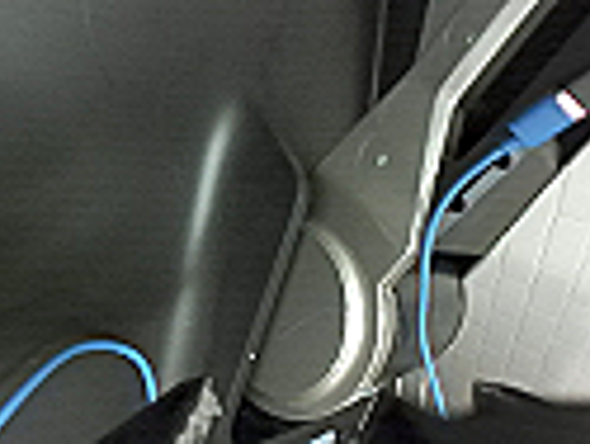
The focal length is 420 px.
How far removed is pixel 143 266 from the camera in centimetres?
21.0

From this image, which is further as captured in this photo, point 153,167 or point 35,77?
point 153,167

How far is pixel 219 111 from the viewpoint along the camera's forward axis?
0.23 m

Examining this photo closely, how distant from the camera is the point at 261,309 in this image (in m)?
0.23

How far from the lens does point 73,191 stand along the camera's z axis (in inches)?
6.85

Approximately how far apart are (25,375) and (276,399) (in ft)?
0.43

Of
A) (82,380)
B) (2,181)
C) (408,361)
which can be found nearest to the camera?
(2,181)

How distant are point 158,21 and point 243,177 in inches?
3.45

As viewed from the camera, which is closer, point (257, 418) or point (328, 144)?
point (257, 418)

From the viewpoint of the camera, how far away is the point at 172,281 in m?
0.23

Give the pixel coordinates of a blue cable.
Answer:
(427, 271)

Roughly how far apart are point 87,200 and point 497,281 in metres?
1.19

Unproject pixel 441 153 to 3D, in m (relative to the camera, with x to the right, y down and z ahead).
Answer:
(0.074, -0.035, 0.227)

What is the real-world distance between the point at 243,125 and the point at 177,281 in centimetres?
9.5

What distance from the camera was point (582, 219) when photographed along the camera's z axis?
0.95m

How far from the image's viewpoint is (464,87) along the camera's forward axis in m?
0.23

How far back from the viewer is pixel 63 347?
0.18 m

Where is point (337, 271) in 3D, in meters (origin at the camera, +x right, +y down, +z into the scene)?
(0.022, 0.026, 0.226)
